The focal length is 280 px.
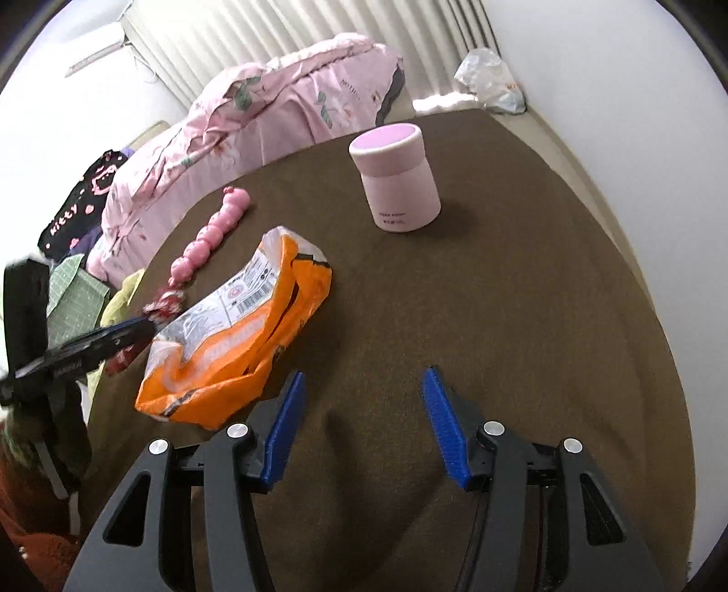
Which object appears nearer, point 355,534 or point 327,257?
point 355,534

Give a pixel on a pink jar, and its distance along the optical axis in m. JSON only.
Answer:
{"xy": [396, 182], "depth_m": 0.166}

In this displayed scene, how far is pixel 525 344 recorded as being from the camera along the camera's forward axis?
0.117 m

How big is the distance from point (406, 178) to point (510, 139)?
18.4cm

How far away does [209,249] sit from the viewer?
27.5 centimetres

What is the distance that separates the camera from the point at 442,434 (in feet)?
0.284

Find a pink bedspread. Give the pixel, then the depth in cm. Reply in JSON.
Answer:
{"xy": [273, 109], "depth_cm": 41.2}

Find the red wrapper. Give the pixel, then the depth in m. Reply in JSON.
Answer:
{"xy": [166, 305], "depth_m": 0.212}

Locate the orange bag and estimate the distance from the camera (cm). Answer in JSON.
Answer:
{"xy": [237, 337], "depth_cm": 14.9}

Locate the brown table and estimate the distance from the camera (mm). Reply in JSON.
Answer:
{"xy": [523, 296], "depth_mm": 132}

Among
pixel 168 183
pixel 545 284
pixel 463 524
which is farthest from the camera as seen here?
pixel 168 183

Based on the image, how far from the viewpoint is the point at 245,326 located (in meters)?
0.154

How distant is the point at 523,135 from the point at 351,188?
4.207ft

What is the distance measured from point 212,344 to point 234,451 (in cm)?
10.6

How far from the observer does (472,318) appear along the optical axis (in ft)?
0.445

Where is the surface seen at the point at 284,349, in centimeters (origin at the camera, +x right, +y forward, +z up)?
(-4.5, 15.3, -2.5)

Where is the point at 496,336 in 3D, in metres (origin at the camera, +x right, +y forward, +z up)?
(0.064, 0.125, -0.015)

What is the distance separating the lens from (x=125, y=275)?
3.508 ft

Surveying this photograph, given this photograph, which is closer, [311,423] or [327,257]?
[311,423]

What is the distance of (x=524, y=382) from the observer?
4.20 inches

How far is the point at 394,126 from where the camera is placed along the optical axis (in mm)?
164

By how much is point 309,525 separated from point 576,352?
5.77 inches
